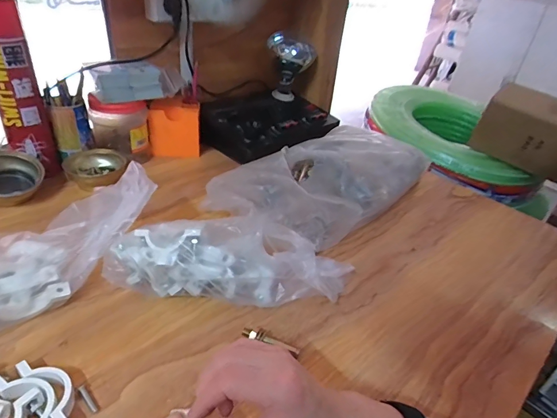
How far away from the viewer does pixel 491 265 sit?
1.923 feet

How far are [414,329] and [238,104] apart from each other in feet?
2.114

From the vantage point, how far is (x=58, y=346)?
1.296 feet

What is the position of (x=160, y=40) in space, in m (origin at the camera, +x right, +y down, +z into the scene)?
(-0.230, -0.328, 0.732)

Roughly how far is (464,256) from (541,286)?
0.373 ft

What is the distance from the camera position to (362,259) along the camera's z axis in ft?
1.804

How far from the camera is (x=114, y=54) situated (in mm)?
710

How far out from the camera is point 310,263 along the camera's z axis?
1.449ft

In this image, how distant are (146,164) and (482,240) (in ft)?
2.086

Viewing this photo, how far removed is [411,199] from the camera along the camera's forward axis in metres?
0.731

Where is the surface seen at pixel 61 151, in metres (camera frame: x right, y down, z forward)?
(-0.379, -0.100, 0.658)

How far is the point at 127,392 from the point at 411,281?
392 mm

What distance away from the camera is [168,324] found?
0.432 meters

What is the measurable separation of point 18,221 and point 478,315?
664mm

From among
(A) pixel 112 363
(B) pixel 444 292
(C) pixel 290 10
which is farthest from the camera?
(C) pixel 290 10

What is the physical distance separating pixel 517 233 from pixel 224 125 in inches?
23.44

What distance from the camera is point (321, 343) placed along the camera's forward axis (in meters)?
0.434

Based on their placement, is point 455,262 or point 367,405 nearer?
point 367,405

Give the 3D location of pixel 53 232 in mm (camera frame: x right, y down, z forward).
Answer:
(-265, 28, 444)

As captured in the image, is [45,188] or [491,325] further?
[45,188]

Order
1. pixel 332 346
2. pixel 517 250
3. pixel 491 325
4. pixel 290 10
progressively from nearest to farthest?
pixel 332 346, pixel 491 325, pixel 517 250, pixel 290 10

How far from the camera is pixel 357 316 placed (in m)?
0.477

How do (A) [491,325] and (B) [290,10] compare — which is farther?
(B) [290,10]
